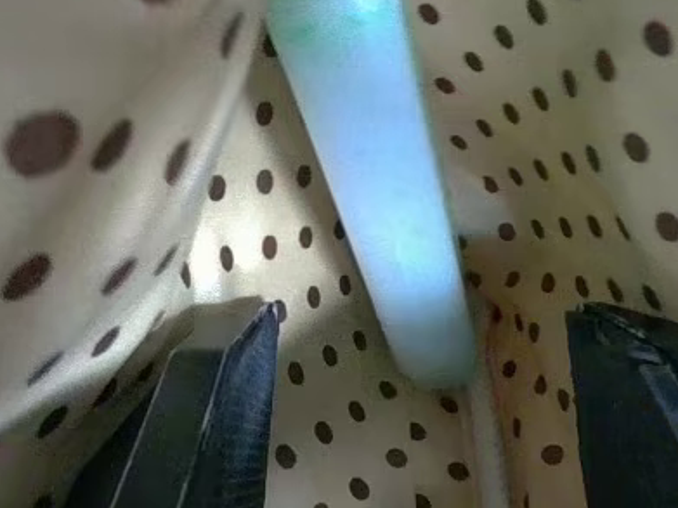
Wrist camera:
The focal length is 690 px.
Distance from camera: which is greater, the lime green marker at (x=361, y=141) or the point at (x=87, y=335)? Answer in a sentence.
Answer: Between the lime green marker at (x=361, y=141) and the point at (x=87, y=335), the one lying at greater depth is the lime green marker at (x=361, y=141).
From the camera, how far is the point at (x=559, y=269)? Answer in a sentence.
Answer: In this image, the depth of the point at (x=559, y=269) is roughly 113 millimeters.
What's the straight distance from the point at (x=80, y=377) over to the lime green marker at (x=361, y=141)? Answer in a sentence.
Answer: A string stretched from the point at (x=80, y=377) to the lime green marker at (x=361, y=141) would measure 45 millimeters.
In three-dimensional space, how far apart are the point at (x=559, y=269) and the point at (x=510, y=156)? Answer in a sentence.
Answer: The distance from the point at (x=559, y=269) to the point at (x=510, y=156) is 21 millimeters.
